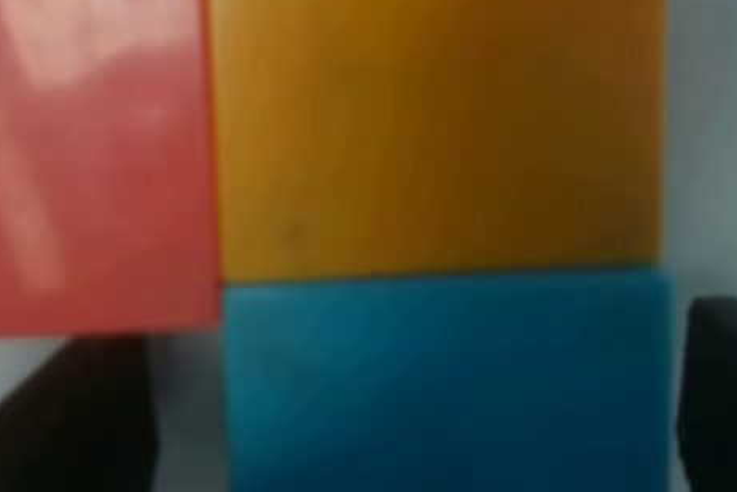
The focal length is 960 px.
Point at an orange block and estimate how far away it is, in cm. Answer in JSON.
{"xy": [436, 13], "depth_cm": 9.1}
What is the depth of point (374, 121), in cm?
9.1
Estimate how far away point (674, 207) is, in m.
0.127
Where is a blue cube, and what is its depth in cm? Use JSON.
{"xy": [495, 381], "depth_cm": 9.3}
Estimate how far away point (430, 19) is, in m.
0.091
